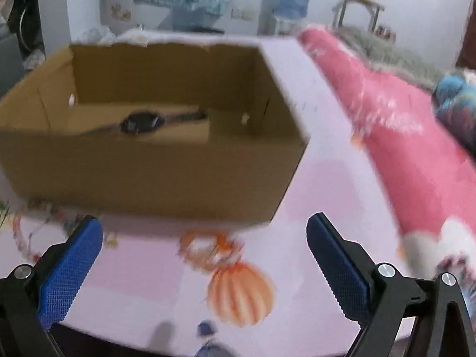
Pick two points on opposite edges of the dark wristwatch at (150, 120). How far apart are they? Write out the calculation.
True span ≈ 16.4 cm
Opposite edges: (92, 129), (206, 113)
Span in pixels = sqrt((206 - 92)^2 + (129 - 113)^2) = 115 px
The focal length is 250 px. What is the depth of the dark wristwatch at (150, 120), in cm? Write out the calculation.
Depth = focal length * true span / span in pixels = 250 * 16.4 / 115 = 35.7 cm
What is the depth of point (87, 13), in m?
1.61
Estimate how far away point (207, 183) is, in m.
0.20
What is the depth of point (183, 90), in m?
0.37
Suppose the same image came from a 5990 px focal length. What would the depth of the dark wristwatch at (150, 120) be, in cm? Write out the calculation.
Depth = focal length * true span / span in pixels = 5990 * 16.4 / 115 = 854.2 cm
